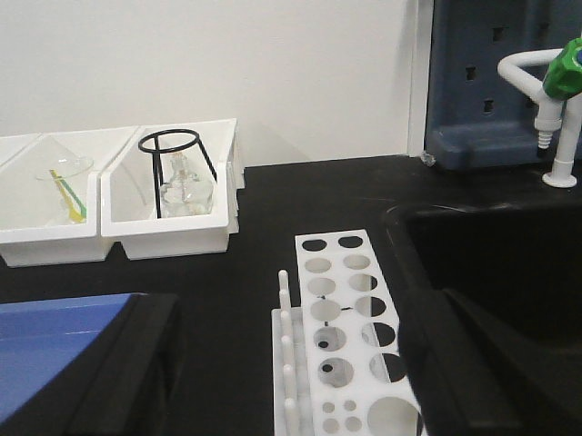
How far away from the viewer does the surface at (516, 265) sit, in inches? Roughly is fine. 26 inches
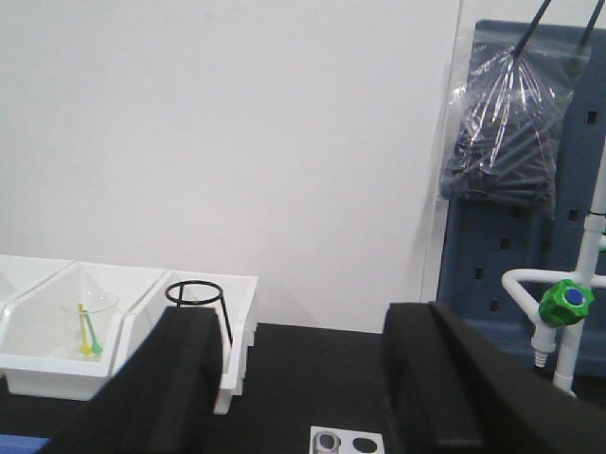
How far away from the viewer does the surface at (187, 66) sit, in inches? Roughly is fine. 30 inches
